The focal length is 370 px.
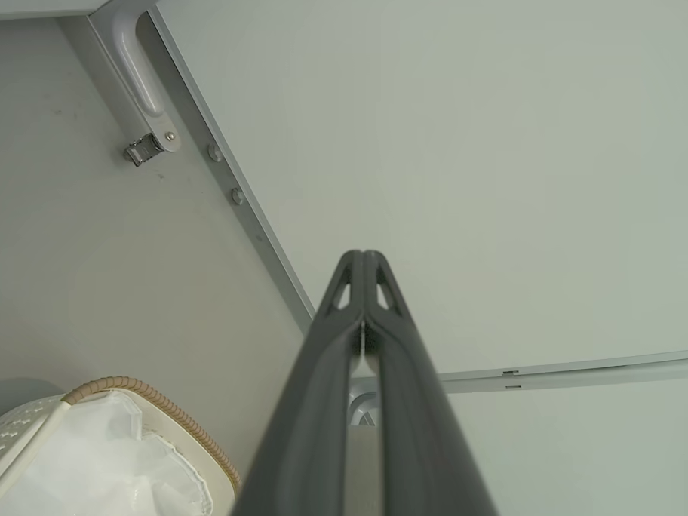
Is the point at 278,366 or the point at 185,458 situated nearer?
the point at 185,458

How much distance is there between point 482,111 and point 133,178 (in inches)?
21.80

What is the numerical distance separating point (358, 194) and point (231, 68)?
0.302 m

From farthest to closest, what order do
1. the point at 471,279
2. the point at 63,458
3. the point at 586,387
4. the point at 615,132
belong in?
the point at 586,387, the point at 471,279, the point at 615,132, the point at 63,458

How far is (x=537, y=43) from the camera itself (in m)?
0.476

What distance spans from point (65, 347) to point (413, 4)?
0.639 m

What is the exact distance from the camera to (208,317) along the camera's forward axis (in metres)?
0.677

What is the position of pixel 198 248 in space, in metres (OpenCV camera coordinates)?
(-0.266, -0.018, 0.683)

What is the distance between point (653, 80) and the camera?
46.3cm

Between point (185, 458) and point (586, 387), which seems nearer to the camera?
point (185, 458)

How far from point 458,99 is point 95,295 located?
1.929ft

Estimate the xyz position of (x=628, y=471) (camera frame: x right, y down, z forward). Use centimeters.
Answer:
(77.2, 58.0, 96.6)

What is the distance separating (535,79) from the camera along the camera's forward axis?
19.78 inches

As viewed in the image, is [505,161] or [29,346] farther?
[505,161]

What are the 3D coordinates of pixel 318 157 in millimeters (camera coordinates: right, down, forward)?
(-43, -181, 651)

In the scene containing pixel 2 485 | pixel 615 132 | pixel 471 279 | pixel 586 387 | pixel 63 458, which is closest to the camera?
pixel 2 485

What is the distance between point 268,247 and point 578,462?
1.012 meters

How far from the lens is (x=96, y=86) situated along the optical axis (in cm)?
53.9

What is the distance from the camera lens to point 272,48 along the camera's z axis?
22.15 inches

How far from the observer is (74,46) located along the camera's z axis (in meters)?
0.512

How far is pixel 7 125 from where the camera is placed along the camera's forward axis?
0.425 meters

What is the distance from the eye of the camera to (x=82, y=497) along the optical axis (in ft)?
1.304

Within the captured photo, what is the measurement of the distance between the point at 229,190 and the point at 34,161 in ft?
1.220
